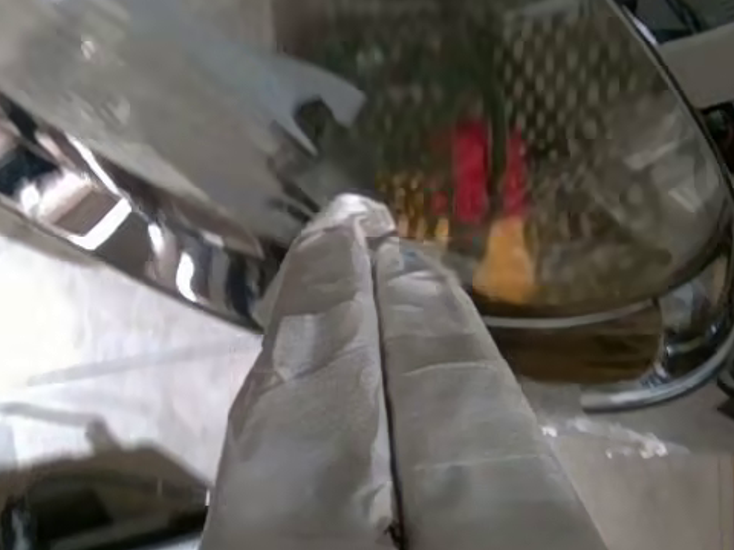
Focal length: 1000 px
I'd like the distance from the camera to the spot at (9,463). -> 90.8cm.
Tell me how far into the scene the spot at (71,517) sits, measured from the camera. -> 93.5cm.
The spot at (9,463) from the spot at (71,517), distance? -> 8.0cm.
